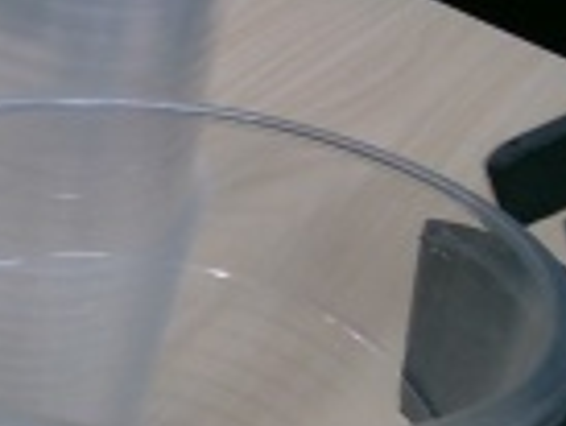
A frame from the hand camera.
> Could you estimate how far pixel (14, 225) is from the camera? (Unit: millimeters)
120 mm.
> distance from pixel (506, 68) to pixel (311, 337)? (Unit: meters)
0.415 m.
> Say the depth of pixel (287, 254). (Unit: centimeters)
12.9 cm.
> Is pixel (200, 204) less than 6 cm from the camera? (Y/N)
N.
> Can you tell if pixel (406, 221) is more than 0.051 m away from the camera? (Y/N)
Y.
